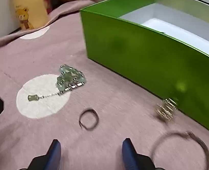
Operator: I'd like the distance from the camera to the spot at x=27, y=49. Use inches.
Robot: 10.1 inches
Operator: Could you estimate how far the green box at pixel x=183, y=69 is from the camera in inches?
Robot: 4.9 inches
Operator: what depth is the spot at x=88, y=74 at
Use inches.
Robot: 7.9 inches
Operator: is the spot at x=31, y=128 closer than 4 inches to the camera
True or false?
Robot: false
